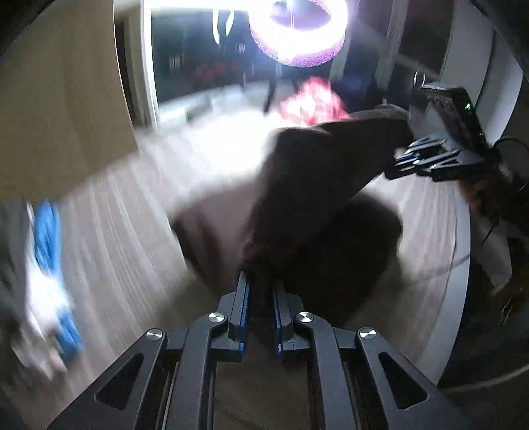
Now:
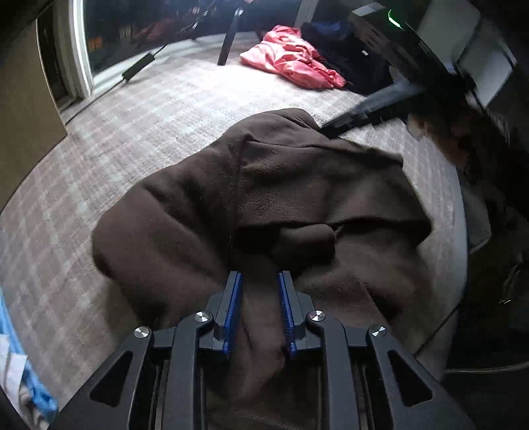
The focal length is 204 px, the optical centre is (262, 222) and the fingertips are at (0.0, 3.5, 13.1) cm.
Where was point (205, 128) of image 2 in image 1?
[249, 163]
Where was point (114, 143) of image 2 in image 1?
[178, 163]
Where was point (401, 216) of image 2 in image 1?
[386, 237]
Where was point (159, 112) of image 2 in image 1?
[214, 145]
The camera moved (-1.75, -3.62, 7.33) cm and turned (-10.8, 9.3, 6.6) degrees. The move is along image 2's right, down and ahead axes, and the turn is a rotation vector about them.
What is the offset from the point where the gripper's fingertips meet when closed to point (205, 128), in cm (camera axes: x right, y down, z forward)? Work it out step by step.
Same point in image 1: (249, 163)
Lens distortion: too large to triangulate
Depth ≈ 22.9 cm
Right of the camera ≈ -7.2 cm
Down from the camera ≈ -11.7 cm
From the fingertips = (right, down, depth) - fingertips = (-7.2, -11.7, 22.9) - (0.0, 3.5, 13.1) = (-7.2, -15.2, 9.8) cm
Would the fingertips close on that exact spot? no
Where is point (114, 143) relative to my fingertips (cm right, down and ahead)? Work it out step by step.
Same point in image 1: (178, 163)
Lens distortion: too large to triangulate
Depth ≈ 19.5 cm
Right of the camera ≈ -18.9 cm
Down from the camera ≈ -10.2 cm
From the fingertips = (right, down, depth) - fingertips = (-18.9, -10.2, 19.5) - (0.0, 3.5, 13.1) = (-18.9, -13.7, 6.4) cm
Would the fingertips close on that exact spot? no
